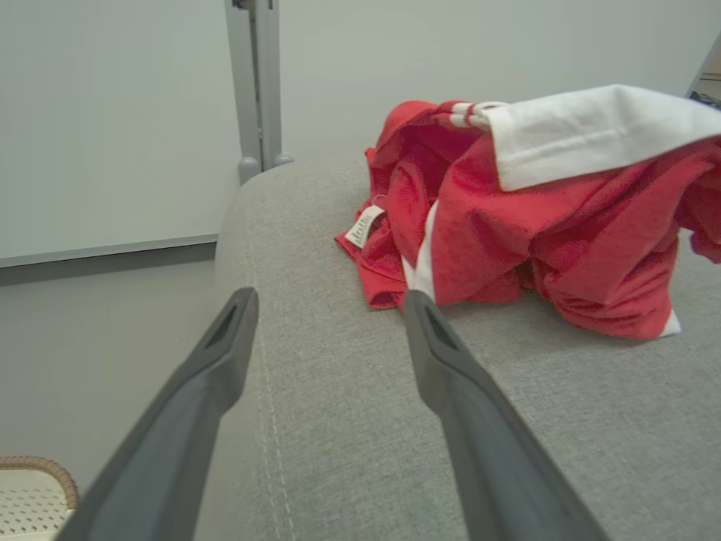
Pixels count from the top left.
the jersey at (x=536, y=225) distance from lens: 17 cm
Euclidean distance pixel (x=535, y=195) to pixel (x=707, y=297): 18 cm
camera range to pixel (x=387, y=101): 68 cm
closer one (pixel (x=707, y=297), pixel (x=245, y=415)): Pixel (x=245, y=415)
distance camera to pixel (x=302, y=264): 27 cm
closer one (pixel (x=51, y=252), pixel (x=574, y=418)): Pixel (x=574, y=418)
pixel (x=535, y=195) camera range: 18 cm
